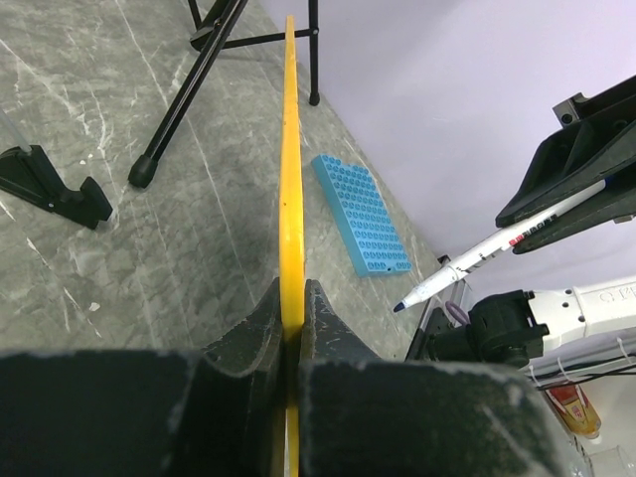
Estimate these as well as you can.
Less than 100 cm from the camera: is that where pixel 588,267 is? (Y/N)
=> Y.
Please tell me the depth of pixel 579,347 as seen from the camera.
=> About 71.8 cm.
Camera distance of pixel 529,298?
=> About 47.0 cm.
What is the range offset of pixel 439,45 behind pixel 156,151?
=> About 33.9 cm.
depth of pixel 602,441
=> About 84.2 cm.
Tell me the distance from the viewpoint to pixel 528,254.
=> About 73.7 cm.
